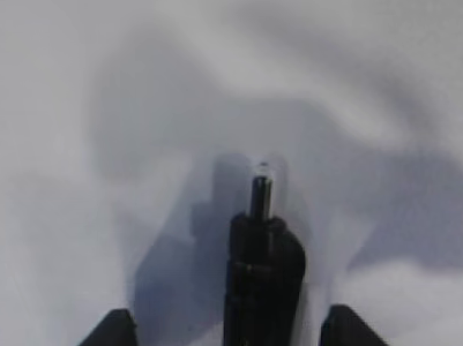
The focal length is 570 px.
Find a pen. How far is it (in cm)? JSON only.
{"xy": [267, 255], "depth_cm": 11.3}
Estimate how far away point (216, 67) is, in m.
0.11
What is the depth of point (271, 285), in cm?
11.5
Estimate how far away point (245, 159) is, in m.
0.12
